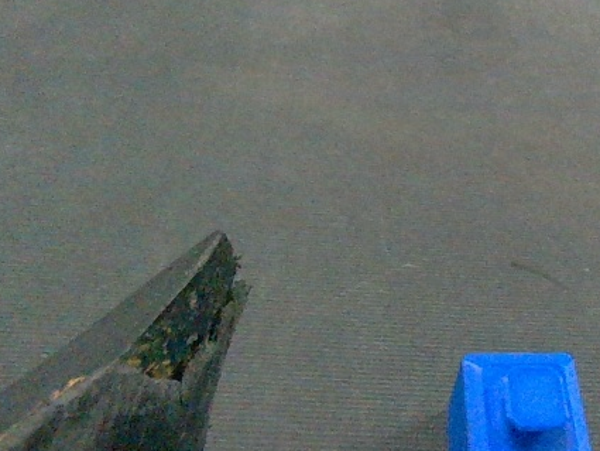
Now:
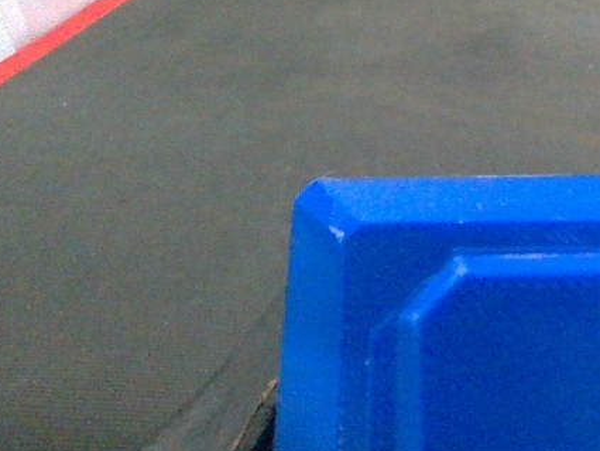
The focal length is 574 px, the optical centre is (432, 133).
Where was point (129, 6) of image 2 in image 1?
out of view
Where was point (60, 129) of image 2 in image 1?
out of view
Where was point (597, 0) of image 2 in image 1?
out of view
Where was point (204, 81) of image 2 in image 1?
[64, 72]
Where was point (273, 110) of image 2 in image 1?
[156, 133]
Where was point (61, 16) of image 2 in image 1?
out of view
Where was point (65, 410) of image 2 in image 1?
out of view
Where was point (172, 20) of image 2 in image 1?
out of view
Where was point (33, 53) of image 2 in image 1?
out of view
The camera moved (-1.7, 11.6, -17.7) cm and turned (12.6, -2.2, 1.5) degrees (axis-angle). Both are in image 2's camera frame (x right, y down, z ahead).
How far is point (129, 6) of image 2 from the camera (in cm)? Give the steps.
In image 1: out of view, so can't triangulate
Depth by eye ≈ 82.1 cm
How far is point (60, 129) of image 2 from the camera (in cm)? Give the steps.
In image 1: out of view, so can't triangulate
Depth by eye ≈ 53.5 cm
